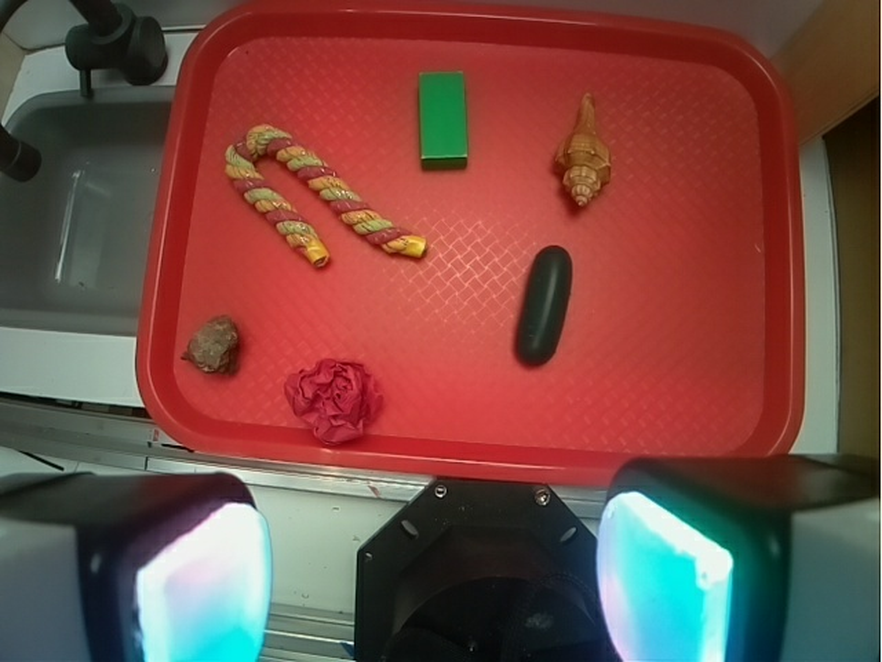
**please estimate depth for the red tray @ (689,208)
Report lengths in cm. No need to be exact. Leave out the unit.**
30

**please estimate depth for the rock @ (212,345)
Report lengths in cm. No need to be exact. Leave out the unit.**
27

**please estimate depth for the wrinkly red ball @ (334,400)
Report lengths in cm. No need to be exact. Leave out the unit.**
26

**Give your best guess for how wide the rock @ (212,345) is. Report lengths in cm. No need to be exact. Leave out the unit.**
3

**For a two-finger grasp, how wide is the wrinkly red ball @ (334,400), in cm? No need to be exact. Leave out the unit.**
5

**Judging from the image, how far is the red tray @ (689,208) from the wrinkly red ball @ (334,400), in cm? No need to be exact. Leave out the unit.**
26

